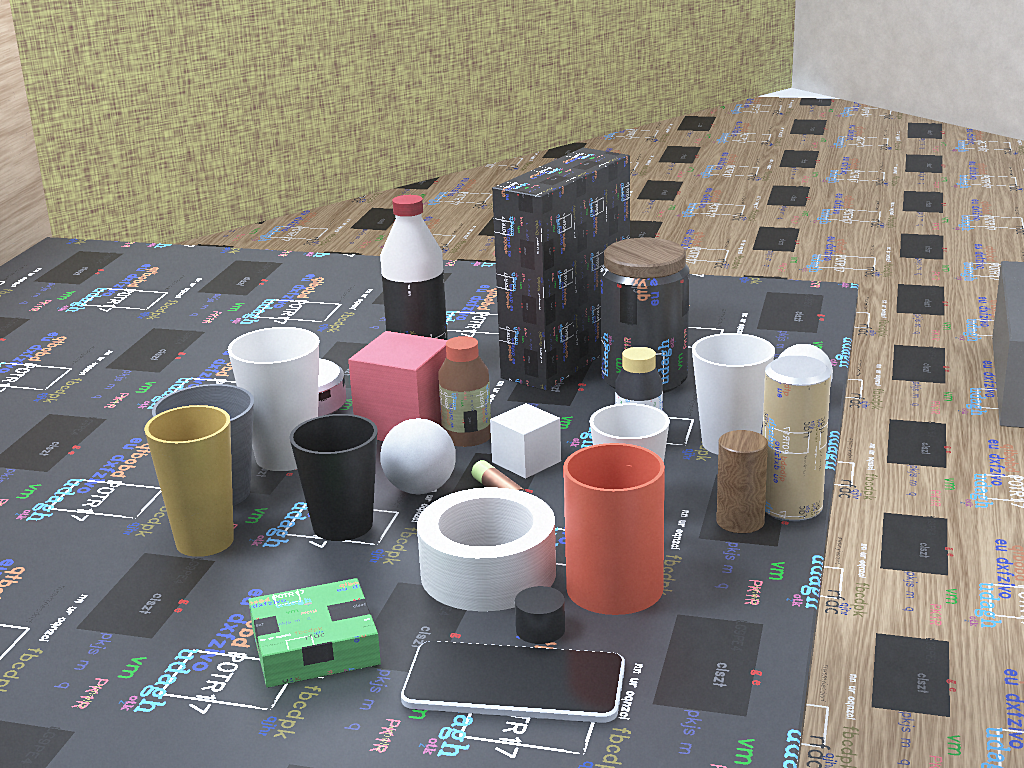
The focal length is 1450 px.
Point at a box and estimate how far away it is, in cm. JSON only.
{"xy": [556, 262], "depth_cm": 143.4}
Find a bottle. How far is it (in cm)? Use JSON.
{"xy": [465, 393], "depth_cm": 134.6}
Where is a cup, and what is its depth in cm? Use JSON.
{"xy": [337, 474], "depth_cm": 118.7}
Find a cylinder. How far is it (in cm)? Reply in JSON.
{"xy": [741, 481], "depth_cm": 118.8}
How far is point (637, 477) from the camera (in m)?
1.14
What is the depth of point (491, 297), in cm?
171.1
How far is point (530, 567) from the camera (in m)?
1.12
